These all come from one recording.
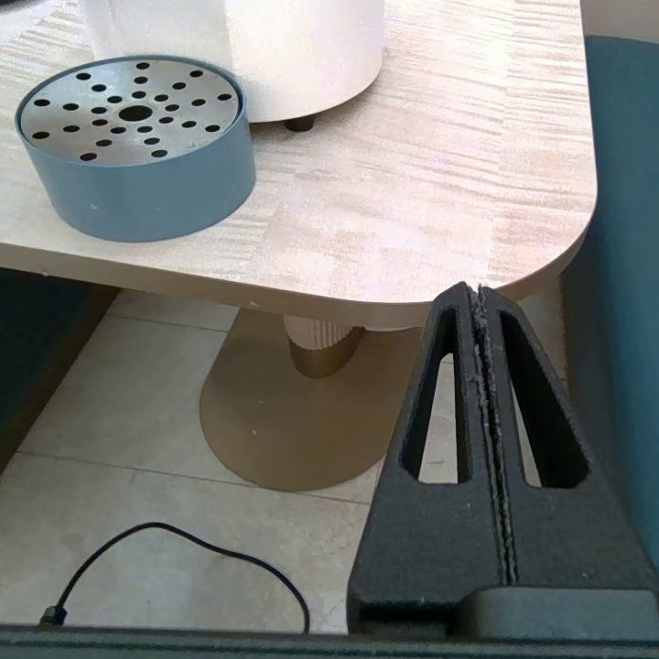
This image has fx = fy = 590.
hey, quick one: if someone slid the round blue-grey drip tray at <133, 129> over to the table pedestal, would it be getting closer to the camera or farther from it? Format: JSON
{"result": "farther"}
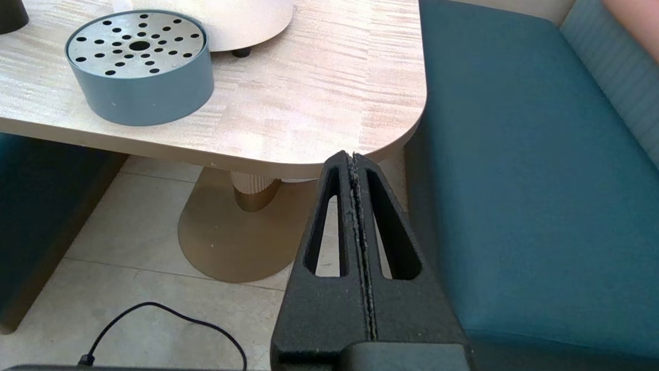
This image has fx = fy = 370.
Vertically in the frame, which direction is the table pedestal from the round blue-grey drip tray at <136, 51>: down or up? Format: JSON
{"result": "down"}
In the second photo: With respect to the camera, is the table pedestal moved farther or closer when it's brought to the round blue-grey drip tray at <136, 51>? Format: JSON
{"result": "closer"}
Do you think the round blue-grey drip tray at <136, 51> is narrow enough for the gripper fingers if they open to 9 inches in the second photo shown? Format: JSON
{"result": true}
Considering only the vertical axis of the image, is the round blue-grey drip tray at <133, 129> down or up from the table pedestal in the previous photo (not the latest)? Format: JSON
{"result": "up"}
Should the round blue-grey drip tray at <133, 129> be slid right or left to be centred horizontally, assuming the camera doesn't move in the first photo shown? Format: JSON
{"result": "right"}
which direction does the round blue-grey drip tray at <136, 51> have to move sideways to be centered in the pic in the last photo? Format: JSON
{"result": "right"}
